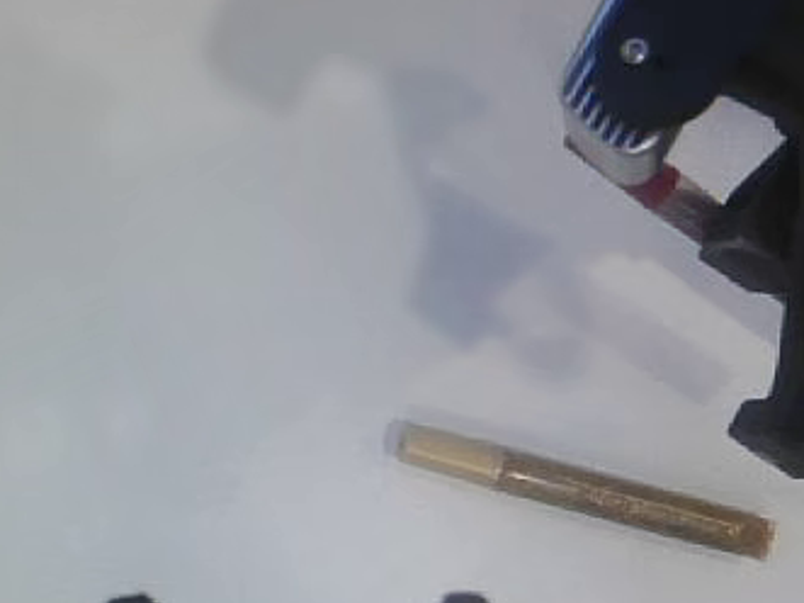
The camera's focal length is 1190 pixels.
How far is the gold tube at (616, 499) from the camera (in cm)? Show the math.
Physical span: about 12.7 cm
Edge pixels: (400, 441), (771, 541)
Span in pixels = sqrt((771 - 400)^2 + (541 - 441)^2) = 384 px
Distance from the camera = focal length * physical span / span in pixels = 1190 * 12.7 / 384 = 39.4 cm
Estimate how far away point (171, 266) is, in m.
0.38
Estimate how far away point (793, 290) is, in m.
0.26
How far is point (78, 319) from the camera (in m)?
0.38
